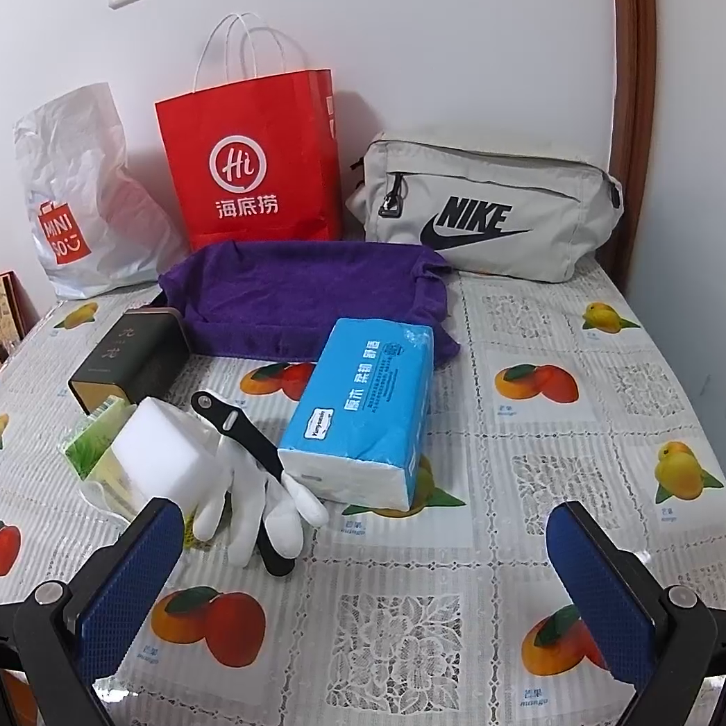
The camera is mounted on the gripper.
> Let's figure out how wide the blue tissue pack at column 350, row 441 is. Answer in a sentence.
The physical width of the blue tissue pack at column 350, row 441 comes out to 9.2 cm.
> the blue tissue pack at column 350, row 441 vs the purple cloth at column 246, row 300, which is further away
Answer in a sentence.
Out of the blue tissue pack at column 350, row 441 and the purple cloth at column 246, row 300, the one further from the camera is the purple cloth.
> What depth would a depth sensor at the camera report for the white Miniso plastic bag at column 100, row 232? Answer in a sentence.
The estimated depth of the white Miniso plastic bag at column 100, row 232 from the camera is 49.6 cm.
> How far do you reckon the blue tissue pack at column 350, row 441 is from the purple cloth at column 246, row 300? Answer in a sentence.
The distance from the blue tissue pack at column 350, row 441 to the purple cloth at column 246, row 300 is 31.8 cm.
